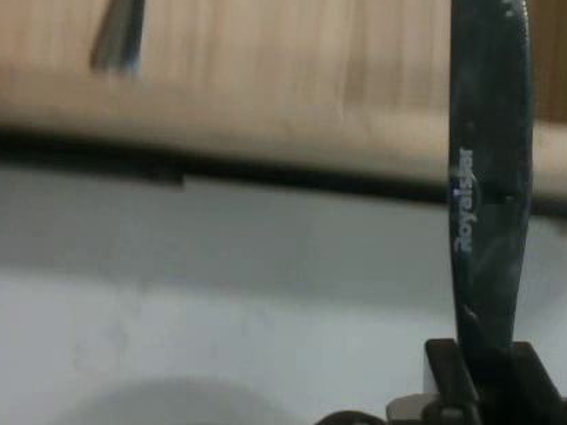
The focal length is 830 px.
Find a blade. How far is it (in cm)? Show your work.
Pixel: (493, 106)
Edges: (450, 145), (530, 146)
Span in the image = sqrt((530 - 450)**2 + (146 - 145)**2) = 80 px
Physical span ~ 1.6 cm
Distance = focal length * physical span / span in the image = 830 * 1.6 / 80 = 16.6 cm
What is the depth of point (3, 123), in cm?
30.3
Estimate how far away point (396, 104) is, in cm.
38.2
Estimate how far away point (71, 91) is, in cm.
28.1
